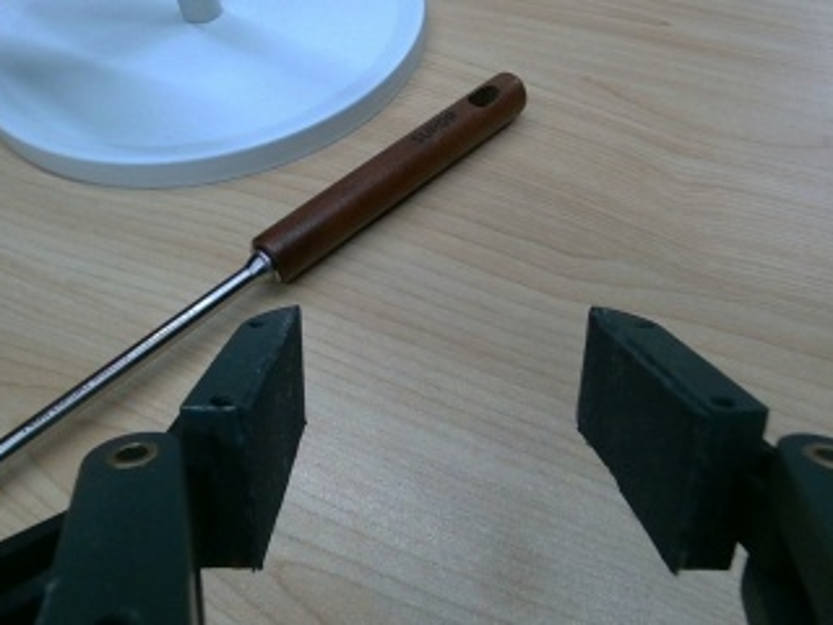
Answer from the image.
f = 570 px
The breadth of the handle @ (x=365, y=194) is about 17 mm.
